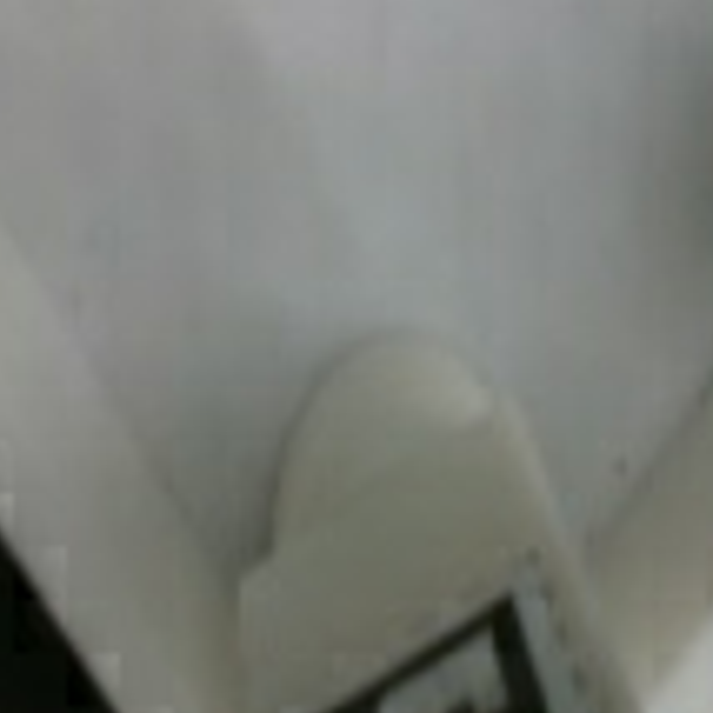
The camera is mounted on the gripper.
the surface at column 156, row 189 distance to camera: 13.1 centimeters.
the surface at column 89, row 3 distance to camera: 12.7 centimeters.
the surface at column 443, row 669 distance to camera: 8.6 centimeters.
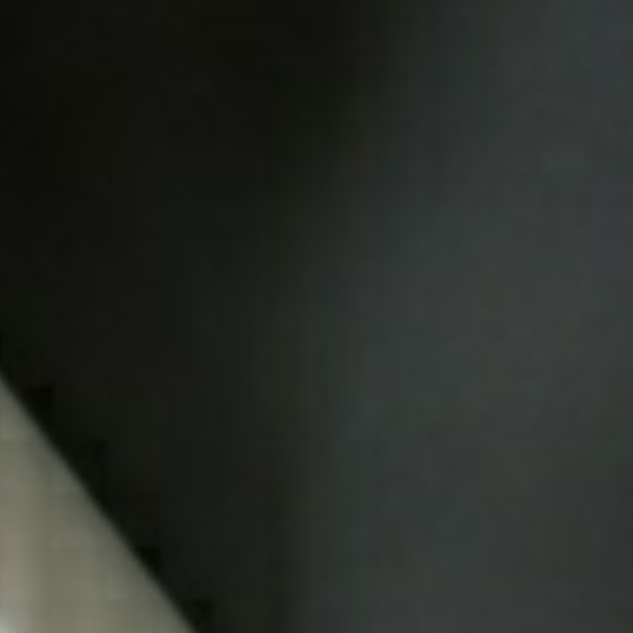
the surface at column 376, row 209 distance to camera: 13.2 centimeters.
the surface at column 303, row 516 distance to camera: 13.7 centimeters.
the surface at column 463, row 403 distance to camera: 14.0 centimeters.
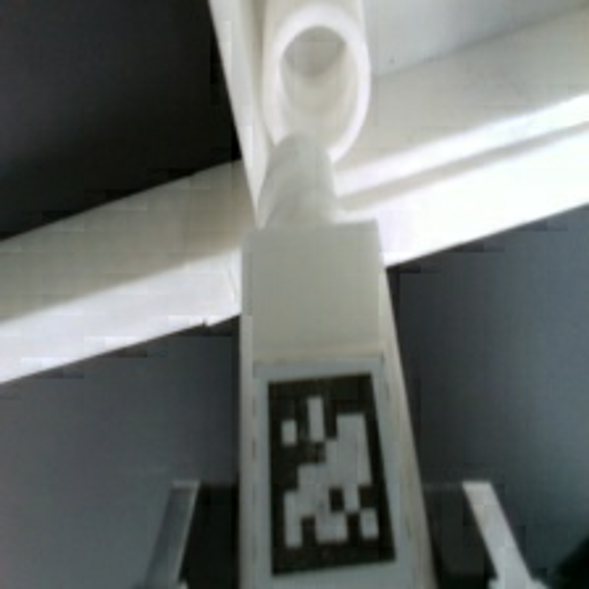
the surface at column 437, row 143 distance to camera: 14.1 centimeters.
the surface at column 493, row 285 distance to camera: 21.4 centimeters.
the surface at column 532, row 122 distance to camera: 13.8 centimeters.
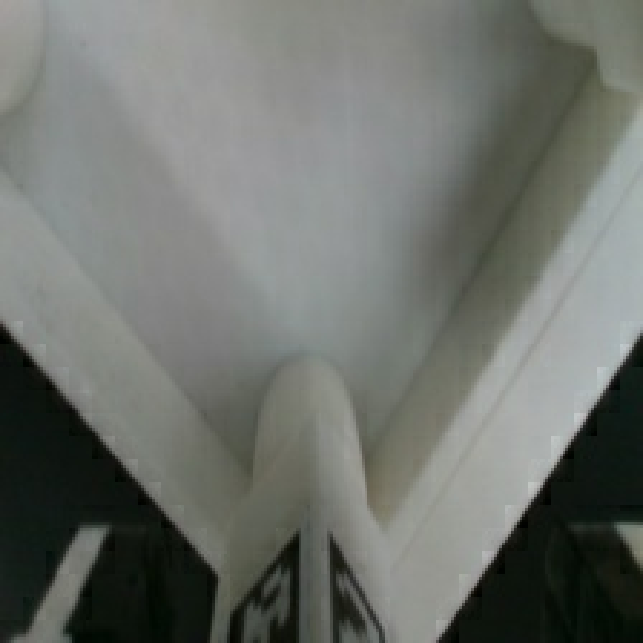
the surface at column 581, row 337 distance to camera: 11.9 centimeters.
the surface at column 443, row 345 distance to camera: 14.0 centimeters.
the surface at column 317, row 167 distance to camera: 13.3 centimeters.
